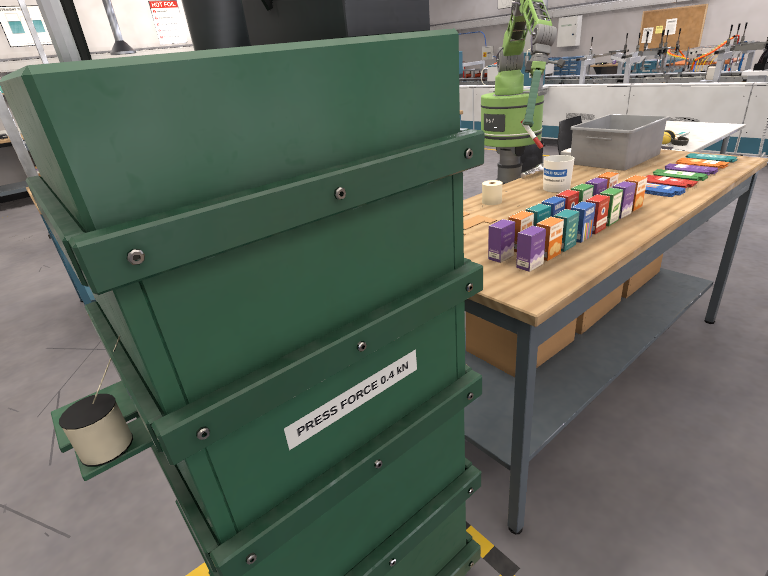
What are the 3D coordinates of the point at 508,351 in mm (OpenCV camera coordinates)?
(499, 255, 1821)

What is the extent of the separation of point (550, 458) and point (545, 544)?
1.196ft

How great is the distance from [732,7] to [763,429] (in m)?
7.212

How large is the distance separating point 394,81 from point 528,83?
648.8cm

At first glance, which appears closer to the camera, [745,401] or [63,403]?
[745,401]

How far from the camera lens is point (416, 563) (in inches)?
46.87

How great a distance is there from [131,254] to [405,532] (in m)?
0.899

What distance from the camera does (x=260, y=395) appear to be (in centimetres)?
65.6

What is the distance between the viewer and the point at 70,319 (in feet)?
10.520

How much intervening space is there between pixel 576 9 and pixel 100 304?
932.6cm

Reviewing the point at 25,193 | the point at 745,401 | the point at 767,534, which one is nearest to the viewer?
the point at 767,534

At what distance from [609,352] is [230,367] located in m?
1.752

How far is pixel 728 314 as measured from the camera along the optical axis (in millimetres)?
2521

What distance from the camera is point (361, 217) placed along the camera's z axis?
0.719 meters

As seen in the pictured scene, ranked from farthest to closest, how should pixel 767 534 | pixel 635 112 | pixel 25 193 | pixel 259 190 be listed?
pixel 25 193 > pixel 635 112 > pixel 767 534 > pixel 259 190

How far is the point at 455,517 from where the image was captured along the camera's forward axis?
1254 mm

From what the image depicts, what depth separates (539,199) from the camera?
72.71 inches

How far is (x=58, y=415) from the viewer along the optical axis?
0.942 m

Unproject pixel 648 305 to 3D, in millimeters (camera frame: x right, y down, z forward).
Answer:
(1296, 86, 2224)

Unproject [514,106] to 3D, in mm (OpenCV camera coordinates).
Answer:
(693, -964, 2413)

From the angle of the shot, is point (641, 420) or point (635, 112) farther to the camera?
point (635, 112)

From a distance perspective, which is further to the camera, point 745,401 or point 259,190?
point 745,401

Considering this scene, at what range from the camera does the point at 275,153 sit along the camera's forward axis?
1.951 ft
